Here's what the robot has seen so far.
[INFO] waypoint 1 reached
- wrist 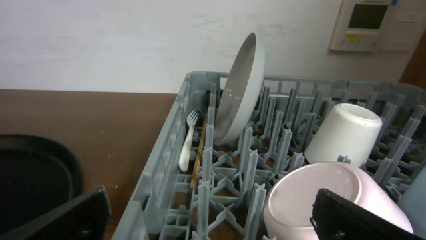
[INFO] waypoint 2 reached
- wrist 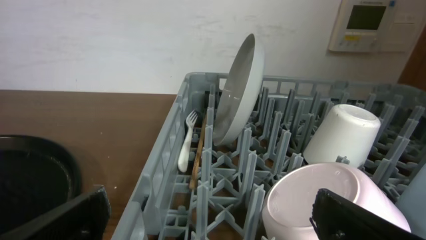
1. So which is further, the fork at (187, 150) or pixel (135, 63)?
pixel (135, 63)
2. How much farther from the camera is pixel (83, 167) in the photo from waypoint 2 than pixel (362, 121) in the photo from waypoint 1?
0.094 meters
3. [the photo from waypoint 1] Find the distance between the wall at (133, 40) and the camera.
0.553 meters
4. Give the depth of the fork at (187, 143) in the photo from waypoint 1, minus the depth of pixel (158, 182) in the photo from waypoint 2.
0.130 meters
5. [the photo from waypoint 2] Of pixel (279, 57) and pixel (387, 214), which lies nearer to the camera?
pixel (387, 214)
